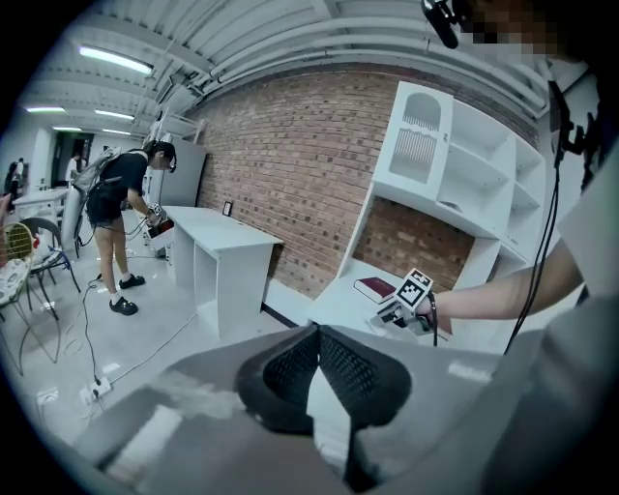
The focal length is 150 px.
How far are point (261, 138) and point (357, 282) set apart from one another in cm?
149.4

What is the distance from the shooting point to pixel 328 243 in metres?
1.051

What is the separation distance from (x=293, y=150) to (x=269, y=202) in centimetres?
48.4

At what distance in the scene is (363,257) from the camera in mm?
964

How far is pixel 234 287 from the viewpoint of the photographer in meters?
0.873

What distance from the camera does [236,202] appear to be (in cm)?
136.9

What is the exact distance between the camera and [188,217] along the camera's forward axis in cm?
98.5

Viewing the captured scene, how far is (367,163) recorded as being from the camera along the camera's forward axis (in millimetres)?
860

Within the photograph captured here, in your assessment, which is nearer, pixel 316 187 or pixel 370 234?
pixel 370 234

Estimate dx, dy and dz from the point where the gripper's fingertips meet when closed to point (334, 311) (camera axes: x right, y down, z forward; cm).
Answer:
(6.6, 15.5, 36.0)

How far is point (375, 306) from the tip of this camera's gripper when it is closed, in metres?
0.563

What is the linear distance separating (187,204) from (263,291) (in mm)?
1571

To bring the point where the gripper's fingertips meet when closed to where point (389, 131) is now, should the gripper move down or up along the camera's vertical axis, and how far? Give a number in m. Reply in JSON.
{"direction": "up", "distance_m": 0.603}

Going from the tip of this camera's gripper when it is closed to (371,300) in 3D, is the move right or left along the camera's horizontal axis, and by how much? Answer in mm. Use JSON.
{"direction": "right", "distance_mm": 262}

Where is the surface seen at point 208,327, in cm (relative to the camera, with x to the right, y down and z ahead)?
(-81.0, 60.0, 91.8)

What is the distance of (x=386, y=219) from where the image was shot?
0.870m

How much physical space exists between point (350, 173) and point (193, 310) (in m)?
1.648

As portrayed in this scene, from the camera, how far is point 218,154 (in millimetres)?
1436

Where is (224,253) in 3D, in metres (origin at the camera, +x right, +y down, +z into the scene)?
(-0.476, 0.018, 0.724)

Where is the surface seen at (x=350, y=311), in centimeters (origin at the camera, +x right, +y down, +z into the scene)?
(13.8, 22.3, 49.7)

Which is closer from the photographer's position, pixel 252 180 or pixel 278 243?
pixel 278 243

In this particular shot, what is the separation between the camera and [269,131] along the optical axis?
1.112m

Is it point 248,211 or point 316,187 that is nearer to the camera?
point 316,187

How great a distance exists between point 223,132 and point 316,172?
1.494m

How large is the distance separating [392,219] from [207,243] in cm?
109.1

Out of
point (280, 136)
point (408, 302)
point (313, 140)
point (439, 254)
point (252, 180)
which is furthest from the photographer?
point (252, 180)

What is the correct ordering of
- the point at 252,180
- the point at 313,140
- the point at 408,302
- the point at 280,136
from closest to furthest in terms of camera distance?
the point at 408,302
the point at 313,140
the point at 280,136
the point at 252,180
